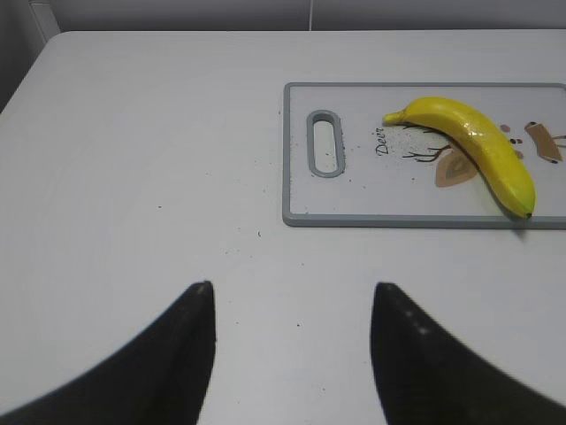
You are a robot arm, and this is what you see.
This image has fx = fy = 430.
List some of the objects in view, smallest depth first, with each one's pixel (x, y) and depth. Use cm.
yellow banana: [508, 180], 41.4 cm
gray cutting board: [385, 181], 45.4 cm

